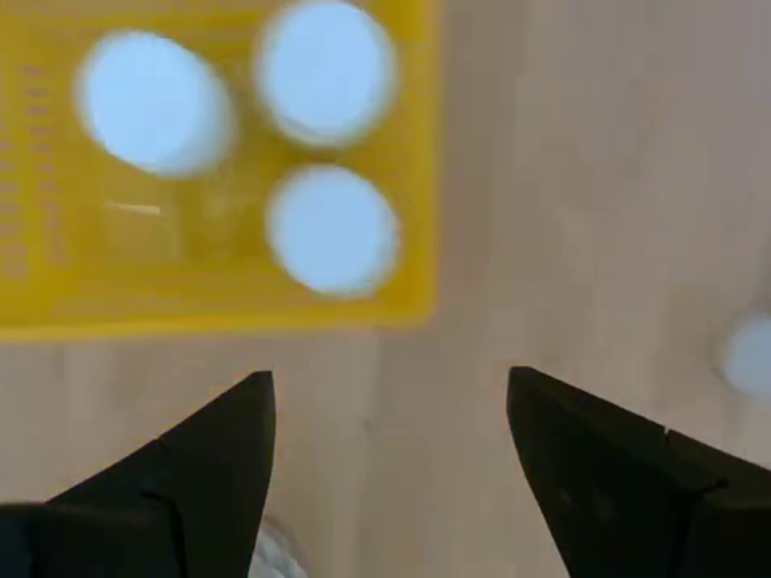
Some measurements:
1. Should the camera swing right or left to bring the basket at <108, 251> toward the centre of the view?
left
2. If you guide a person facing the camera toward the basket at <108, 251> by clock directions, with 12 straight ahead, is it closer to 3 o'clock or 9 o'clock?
3 o'clock
